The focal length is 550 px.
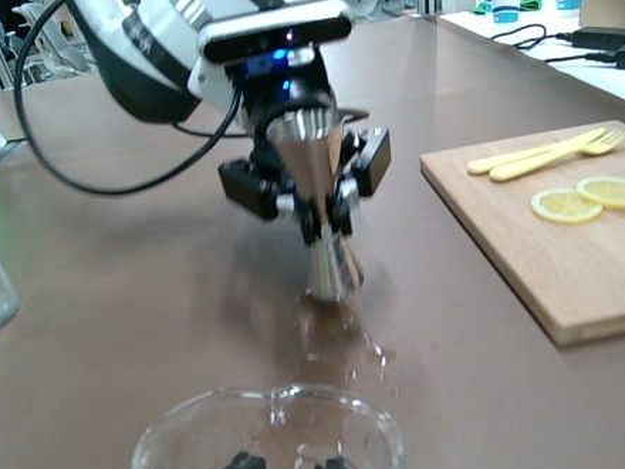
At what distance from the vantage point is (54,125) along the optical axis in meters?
1.095

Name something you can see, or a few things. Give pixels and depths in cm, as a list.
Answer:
- jigger [317,203]: 33.9 cm

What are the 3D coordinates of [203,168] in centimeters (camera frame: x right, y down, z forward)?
(-14.5, -8.7, 75.1)

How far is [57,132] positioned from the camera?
103.6 centimetres

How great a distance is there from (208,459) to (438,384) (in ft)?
0.730

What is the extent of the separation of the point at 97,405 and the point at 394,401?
0.664ft

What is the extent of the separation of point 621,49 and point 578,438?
80.4cm

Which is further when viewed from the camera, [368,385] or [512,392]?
[368,385]

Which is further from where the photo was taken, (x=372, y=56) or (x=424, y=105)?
(x=372, y=56)

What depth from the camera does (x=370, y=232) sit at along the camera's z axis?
52.4cm

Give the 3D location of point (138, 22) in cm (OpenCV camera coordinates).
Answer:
(-13.8, -16.9, 45.5)

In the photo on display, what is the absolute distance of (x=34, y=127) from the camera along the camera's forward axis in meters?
1.107

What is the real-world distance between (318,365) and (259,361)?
4.4 centimetres

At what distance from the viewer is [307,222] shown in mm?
350

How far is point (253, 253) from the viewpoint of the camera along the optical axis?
52.6 centimetres

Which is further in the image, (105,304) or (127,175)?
(127,175)

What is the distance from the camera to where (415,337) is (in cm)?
38.2

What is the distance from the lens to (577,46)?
1023 millimetres
